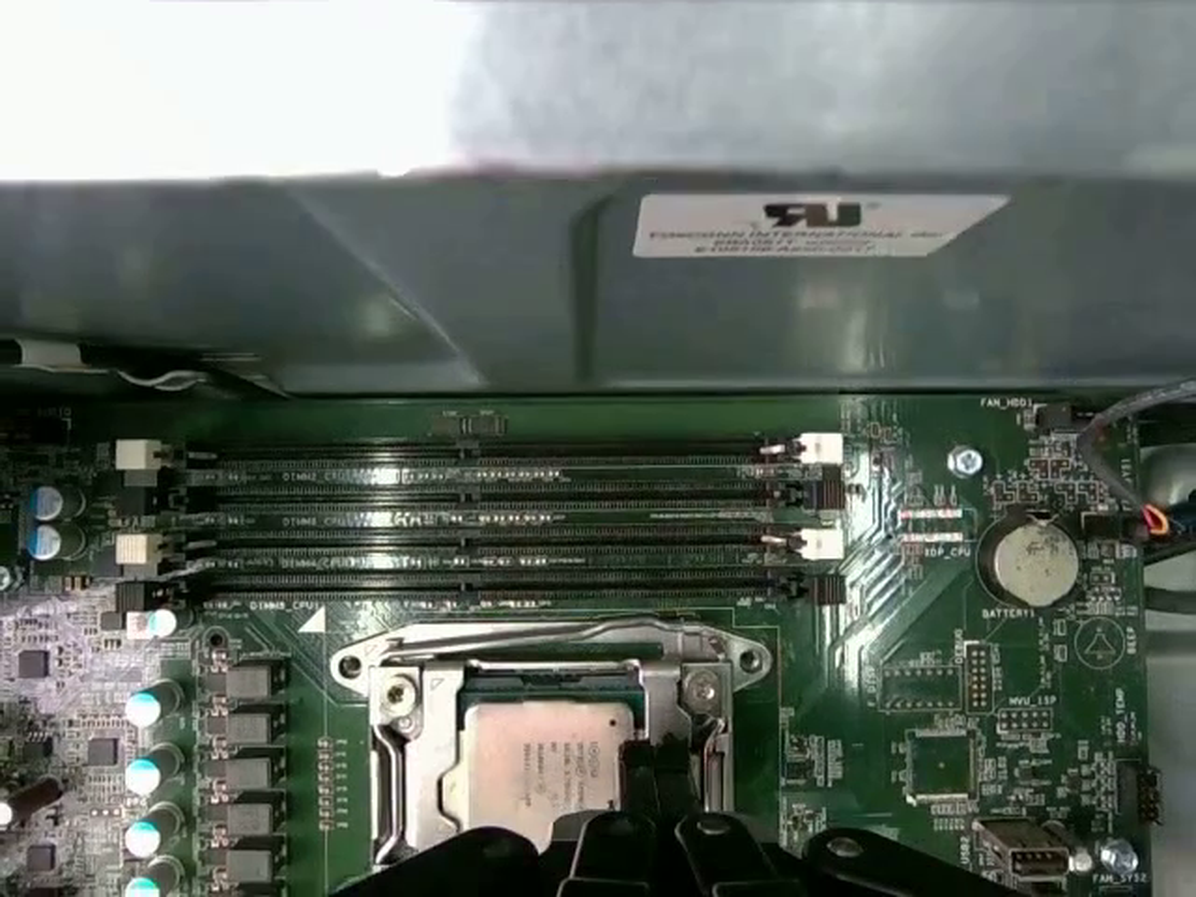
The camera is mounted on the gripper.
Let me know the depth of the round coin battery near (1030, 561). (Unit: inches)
6.7 in
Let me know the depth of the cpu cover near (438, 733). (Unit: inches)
6.6 in
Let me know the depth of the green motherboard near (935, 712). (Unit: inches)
6.9 in
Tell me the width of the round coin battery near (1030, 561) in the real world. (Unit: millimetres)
20 mm
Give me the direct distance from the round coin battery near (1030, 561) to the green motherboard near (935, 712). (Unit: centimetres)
4.2 cm
